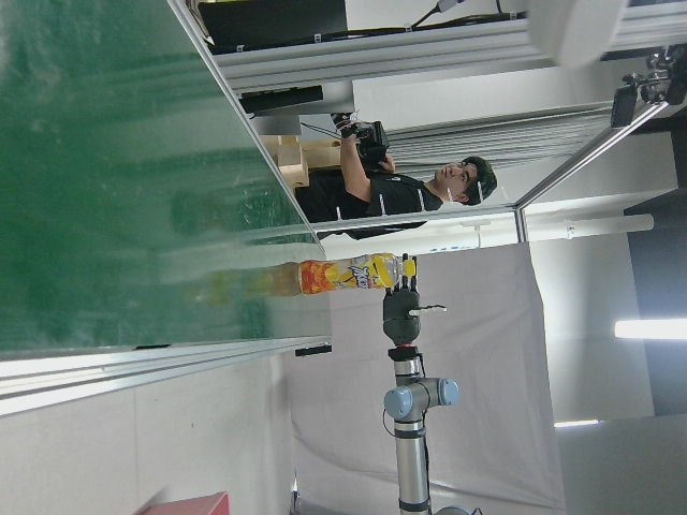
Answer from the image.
Operator: How much farther from the camera is the person @ x=397, y=200 than point x=20, y=16 in centimeters? Use a full sentence.
Robot: The offset in depth of the person @ x=397, y=200 relative to point x=20, y=16 is 197 cm.
Operator: How far is point x=521, y=356 away from the person @ x=397, y=200 in centimeters? Use a full sentence.
Robot: From point x=521, y=356 to the person @ x=397, y=200 it is 82 cm.
Operator: How far from the camera would you say point x=436, y=29 is in centimeters? Use a full sentence.
Robot: Relative to the camera, point x=436, y=29 sits at a depth of 68 cm.
Operator: What distance is point x=244, y=426 from the camera at in centimeters? Use a full sentence.
Robot: The range from the camera to point x=244, y=426 is 117 cm.
Operator: Between point x=20, y=16 and point x=433, y=401, how far is it in centimeters? Use a full sentence.
Robot: Point x=20, y=16 lies at a distance from point x=433, y=401 of about 129 cm.
Operator: i need the depth for point x=433, y=401
(in centimeters) Use a full sentence.
Robot: From where the picture was taken, point x=433, y=401 is about 133 cm away.
Operator: How much is the distance from point x=532, y=432 to point x=264, y=473 in centimeters? Use a full sentence.
Robot: The distance of point x=532, y=432 from point x=264, y=473 is about 97 cm.
Operator: I'm wondering how far point x=244, y=426 is from point x=436, y=29. (in centimeters) Use a full sentence.
Robot: The distance separating point x=436, y=29 and point x=244, y=426 is roughly 94 cm.
